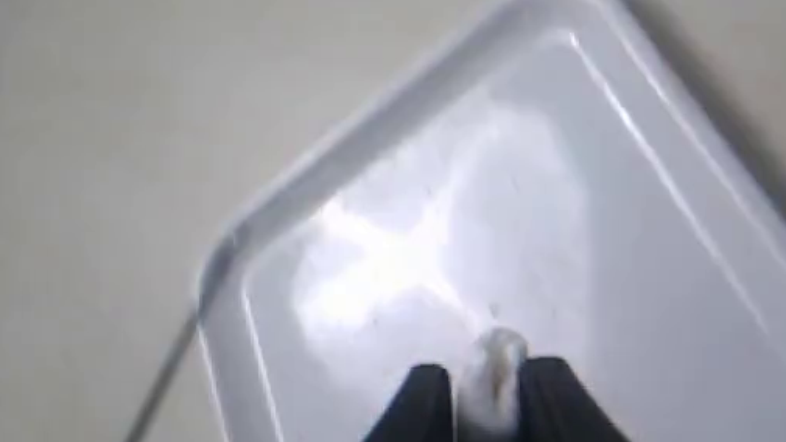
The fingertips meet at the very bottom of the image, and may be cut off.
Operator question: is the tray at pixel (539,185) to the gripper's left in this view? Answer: no
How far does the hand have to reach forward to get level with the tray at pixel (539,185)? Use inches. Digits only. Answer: 4.4
